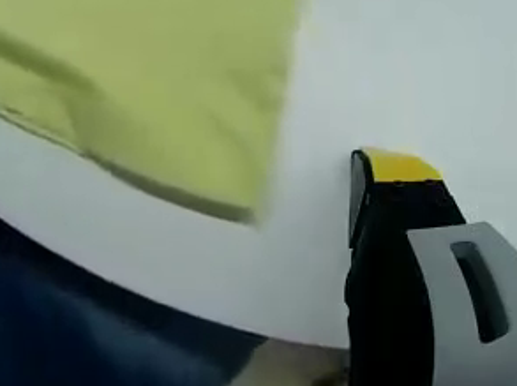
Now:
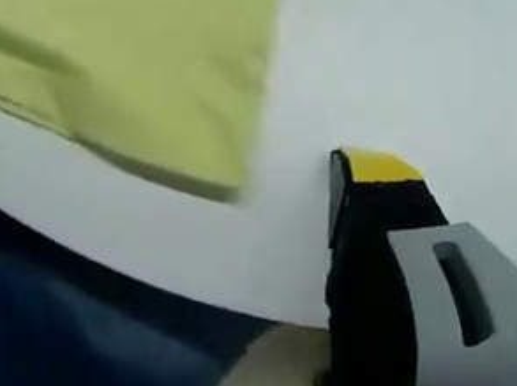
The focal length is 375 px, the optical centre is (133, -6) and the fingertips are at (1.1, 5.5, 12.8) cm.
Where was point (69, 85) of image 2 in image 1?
[82, 100]
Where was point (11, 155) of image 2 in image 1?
[22, 170]
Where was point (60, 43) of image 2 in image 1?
[68, 51]
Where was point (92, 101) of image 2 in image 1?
[106, 117]
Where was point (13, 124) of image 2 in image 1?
[25, 138]
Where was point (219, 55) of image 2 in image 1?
[234, 69]
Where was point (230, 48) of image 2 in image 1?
[245, 62]
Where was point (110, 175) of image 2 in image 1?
[124, 193]
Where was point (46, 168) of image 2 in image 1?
[58, 184]
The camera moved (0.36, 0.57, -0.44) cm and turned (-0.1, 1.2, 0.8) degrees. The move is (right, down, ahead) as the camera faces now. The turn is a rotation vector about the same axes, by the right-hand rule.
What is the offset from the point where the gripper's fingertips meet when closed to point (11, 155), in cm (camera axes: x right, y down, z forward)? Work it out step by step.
In image 1: (22, 170)
Lens distortion: too large to triangulate
Depth by eye ≈ 15.2 cm
Right of the camera ≈ -5.5 cm
Down from the camera ≈ 7.3 cm
From the fingertips = (right, down, depth) − fingertips = (-5.5, 7.3, 15.2) − (1.1, 5.5, 12.8) = (-6.6, 1.8, 2.4) cm
Between the fingers? no
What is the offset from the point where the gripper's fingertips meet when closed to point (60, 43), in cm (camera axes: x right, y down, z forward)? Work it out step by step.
In image 1: (68, 51)
Lens distortion: too large to triangulate
Depth by eye ≈ 17.4 cm
Right of the camera = (x − centre x) × depth / focal length = (60 − 133) × 17.4 / 375 = -3.4 cm
Down from the camera = (y − centre y) × depth / focal length = (43 − (-6)) × 17.4 / 375 = 2.3 cm
From the fingertips = (right, down, depth) − fingertips = (-3.4, 2.3, 17.4) − (1.1, 5.5, 12.8) = (-4.5, -3.2, 4.6) cm
Between the fingers? no
